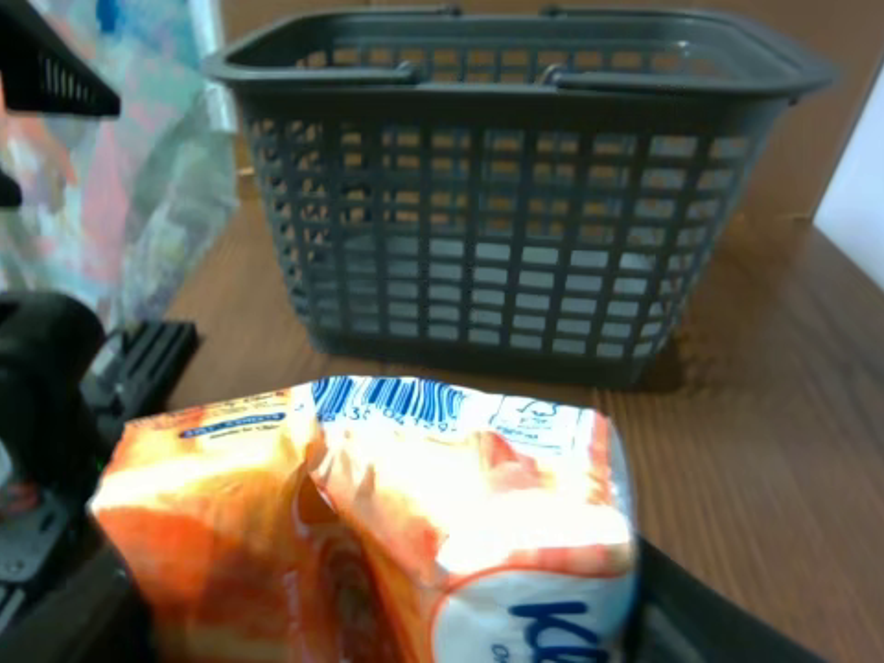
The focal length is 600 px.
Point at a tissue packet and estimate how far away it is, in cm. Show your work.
Position in the image: (350, 518)
Endpoints: (96, 519), (632, 519)
Span in pixels = 632 - 96 = 536 px
Actual span: about 6.1 cm
Depth = focal length * actual span / span in pixels = 600 * 6.1 / 536 = 6.8 cm
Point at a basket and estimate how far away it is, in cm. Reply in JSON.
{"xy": [505, 157], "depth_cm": 40.9}
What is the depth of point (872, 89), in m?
0.700
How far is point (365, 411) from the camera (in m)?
0.080
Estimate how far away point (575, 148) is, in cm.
39.4
